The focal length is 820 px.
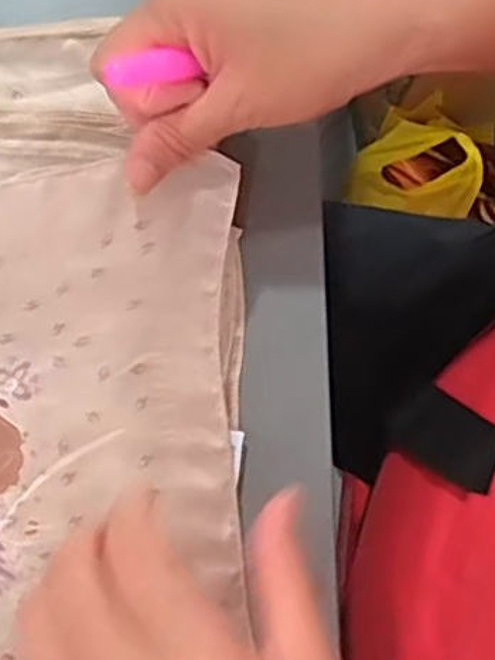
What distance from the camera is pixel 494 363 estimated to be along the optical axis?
1.361 ft

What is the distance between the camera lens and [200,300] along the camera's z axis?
0.35 metres

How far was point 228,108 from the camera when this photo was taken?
30.4cm

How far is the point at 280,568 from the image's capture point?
29.3 centimetres

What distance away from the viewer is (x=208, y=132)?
308 mm

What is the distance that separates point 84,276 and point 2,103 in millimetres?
106

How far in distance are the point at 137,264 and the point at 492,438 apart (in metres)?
0.16

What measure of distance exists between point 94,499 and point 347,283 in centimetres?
21.5

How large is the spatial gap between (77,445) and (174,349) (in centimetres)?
5.6

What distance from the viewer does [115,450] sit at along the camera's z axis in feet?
1.14

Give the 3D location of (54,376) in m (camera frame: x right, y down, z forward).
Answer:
(-0.081, 0.019, 0.345)

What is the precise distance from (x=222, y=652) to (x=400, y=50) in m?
0.21

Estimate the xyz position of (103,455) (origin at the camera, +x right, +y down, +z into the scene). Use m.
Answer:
(-0.059, 0.050, 0.346)

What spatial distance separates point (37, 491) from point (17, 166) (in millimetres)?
144

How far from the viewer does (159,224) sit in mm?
338

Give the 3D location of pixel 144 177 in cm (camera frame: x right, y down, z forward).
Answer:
(-4.1, -6.1, 32.1)

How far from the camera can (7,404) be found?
0.34 metres

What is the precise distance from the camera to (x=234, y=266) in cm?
37.3
